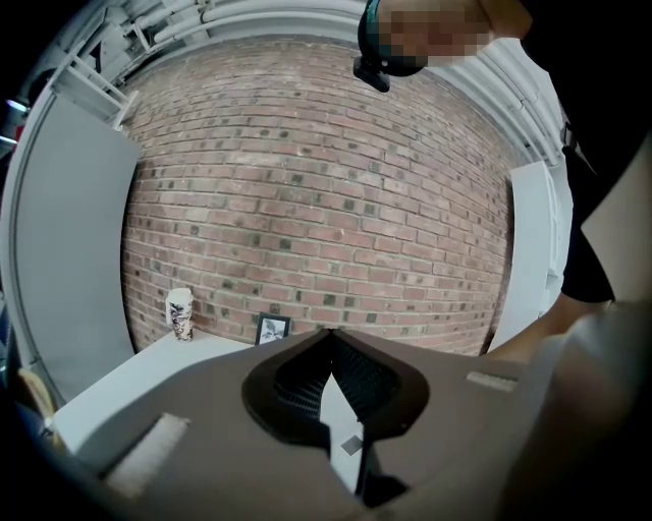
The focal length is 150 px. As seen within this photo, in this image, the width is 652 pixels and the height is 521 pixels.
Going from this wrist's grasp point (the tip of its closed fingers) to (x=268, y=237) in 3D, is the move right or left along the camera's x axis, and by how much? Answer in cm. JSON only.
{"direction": "left", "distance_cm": 21.0}

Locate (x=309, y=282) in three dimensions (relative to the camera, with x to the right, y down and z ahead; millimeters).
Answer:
(-68, 90, 521)

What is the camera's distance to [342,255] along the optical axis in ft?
1.736

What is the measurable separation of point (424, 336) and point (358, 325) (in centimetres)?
35.2

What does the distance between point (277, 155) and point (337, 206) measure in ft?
0.938

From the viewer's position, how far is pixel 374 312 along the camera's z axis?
560mm

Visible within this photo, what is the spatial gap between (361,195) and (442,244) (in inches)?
16.41

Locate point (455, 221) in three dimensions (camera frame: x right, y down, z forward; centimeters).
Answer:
(58.4, -16.1, 58.4)

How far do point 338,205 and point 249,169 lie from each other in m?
0.345

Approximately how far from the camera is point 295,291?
518 mm

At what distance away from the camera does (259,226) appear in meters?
0.488

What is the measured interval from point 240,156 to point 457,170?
969 millimetres

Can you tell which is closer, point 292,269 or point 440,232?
point 292,269

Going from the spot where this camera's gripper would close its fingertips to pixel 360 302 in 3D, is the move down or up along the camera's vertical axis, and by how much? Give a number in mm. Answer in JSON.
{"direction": "down", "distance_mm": 119}

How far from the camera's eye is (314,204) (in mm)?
505

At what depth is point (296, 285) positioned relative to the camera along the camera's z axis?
517 millimetres

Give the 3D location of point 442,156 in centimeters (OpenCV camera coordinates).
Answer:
(54.0, -47.7, 55.7)

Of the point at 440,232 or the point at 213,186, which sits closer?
the point at 213,186

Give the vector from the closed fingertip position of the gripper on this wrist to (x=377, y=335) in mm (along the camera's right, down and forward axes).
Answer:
(188, 268, 458)

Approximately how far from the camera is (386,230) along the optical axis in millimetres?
542

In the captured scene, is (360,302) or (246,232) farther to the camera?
(360,302)

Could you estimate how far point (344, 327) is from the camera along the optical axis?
549 millimetres

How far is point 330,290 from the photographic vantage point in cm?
53.2

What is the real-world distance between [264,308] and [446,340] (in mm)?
887

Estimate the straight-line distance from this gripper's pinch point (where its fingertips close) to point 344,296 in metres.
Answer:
0.443
